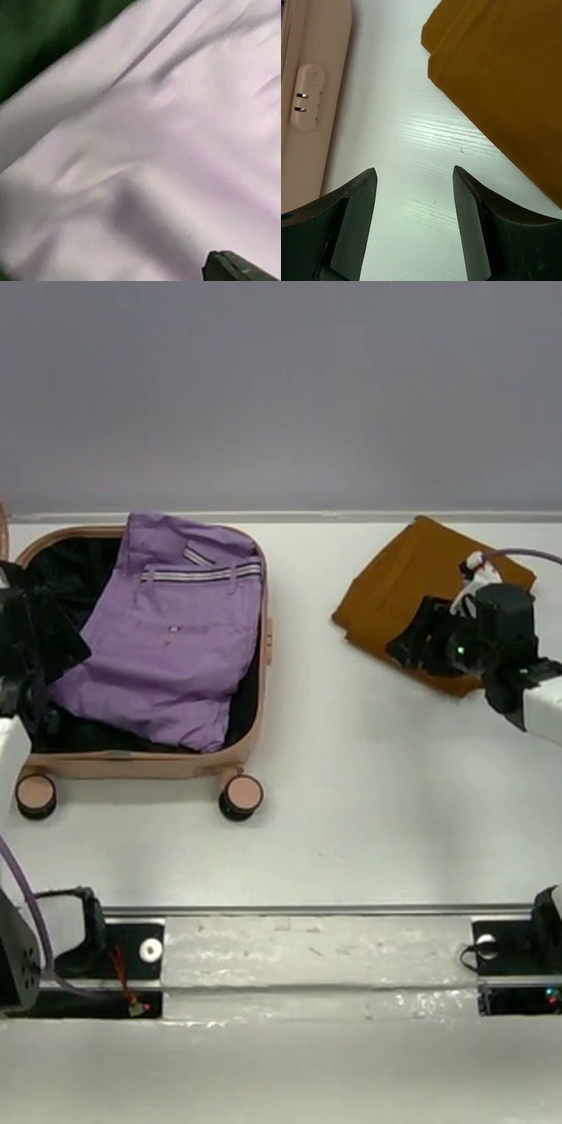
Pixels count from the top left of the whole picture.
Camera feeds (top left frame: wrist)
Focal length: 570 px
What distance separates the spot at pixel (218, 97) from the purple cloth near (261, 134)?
2.8 cm.
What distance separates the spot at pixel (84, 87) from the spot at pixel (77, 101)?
0.8 cm.
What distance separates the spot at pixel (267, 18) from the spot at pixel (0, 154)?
14.7 cm.
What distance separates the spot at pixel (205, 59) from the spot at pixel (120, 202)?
8.5 cm.
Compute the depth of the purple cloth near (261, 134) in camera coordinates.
28.0 cm.
